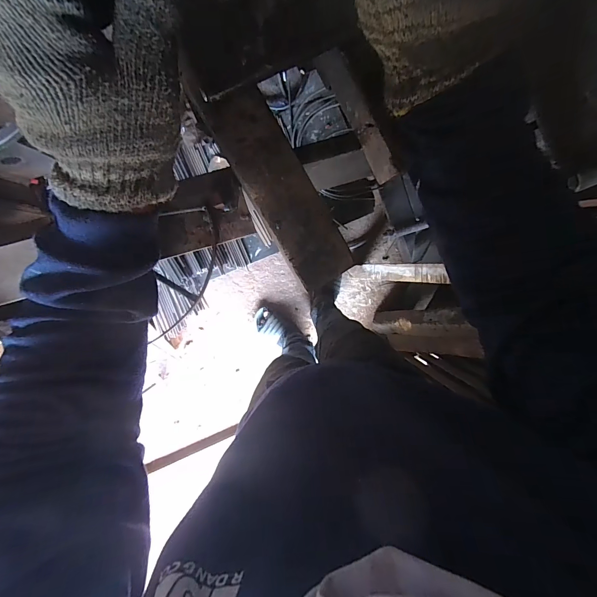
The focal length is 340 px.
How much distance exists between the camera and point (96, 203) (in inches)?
7.26

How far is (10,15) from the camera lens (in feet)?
0.388

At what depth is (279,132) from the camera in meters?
0.260

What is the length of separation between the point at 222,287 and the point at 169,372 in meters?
0.382

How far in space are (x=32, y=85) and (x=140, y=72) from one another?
46 mm

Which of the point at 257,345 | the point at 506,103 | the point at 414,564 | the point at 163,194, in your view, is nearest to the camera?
the point at 414,564

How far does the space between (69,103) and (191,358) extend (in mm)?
1230

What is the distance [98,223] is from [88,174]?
1.10 inches

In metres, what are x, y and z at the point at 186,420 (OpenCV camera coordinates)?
(-0.437, 0.469, 1.317)

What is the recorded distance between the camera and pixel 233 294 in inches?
49.97

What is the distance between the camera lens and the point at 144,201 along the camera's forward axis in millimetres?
195

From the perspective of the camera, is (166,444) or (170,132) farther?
(166,444)

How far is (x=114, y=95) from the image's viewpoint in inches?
5.98

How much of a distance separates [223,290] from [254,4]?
1.073 meters

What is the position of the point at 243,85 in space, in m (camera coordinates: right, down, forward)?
(-0.042, -0.162, 0.244)

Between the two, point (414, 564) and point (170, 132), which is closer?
point (414, 564)

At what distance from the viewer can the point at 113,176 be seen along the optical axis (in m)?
0.180

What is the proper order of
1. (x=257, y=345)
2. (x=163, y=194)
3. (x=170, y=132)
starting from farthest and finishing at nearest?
(x=257, y=345) > (x=163, y=194) > (x=170, y=132)

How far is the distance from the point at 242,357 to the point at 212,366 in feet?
0.387

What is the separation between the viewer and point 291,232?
0.270 m

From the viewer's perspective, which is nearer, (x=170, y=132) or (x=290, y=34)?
(x=170, y=132)

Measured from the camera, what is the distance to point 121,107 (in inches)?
6.16

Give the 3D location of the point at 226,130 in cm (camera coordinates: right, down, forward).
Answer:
(-5.8, -13.4, 25.7)
